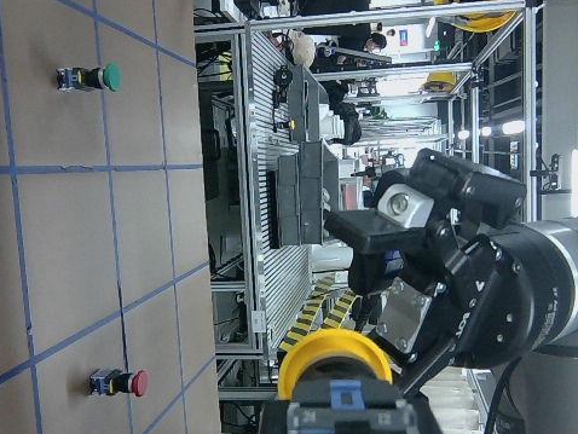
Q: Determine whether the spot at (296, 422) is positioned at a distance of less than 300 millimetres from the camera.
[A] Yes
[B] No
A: [A] Yes
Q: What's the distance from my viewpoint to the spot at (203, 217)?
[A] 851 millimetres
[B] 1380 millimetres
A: [B] 1380 millimetres
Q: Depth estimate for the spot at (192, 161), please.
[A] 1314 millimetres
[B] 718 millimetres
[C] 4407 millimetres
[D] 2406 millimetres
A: [A] 1314 millimetres
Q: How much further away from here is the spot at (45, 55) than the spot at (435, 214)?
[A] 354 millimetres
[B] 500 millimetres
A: [B] 500 millimetres
